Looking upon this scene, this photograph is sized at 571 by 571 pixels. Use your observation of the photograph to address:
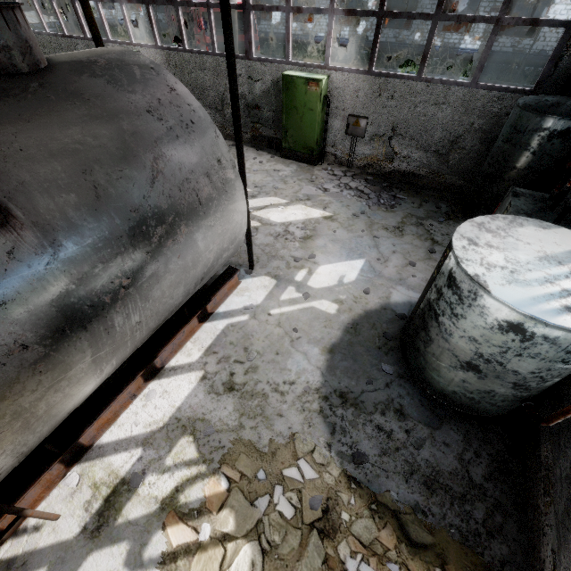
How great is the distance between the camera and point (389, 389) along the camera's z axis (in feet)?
14.7

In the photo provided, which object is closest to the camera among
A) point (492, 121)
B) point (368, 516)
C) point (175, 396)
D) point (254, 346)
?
point (368, 516)

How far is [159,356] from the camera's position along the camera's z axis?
4594 mm

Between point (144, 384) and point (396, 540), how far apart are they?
389 centimetres

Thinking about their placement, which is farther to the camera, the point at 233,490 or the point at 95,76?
the point at 233,490

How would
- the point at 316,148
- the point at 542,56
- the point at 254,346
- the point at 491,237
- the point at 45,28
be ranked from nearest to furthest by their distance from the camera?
the point at 491,237
the point at 254,346
the point at 316,148
the point at 45,28
the point at 542,56

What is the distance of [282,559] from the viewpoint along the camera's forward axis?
9.39 ft

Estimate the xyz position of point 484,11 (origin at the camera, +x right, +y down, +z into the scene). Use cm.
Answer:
(1492, -2062, 2145)

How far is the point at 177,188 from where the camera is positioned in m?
3.35

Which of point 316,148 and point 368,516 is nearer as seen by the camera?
point 368,516

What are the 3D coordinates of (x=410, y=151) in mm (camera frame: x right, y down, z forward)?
(3787, -4056, 8625)

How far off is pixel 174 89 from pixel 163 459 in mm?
4746

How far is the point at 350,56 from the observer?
2359cm

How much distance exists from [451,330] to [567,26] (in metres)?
7.27

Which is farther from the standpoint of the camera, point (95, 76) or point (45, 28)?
point (45, 28)

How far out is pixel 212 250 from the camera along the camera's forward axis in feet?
13.6

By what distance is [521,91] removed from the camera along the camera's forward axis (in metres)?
6.74

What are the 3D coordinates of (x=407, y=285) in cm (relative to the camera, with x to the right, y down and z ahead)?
(256, 1, 601)

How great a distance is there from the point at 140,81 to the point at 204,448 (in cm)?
467

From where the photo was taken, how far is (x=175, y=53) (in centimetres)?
1025

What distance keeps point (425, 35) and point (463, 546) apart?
108 ft

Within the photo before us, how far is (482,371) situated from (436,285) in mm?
1176

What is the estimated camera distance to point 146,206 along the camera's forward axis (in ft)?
10.1
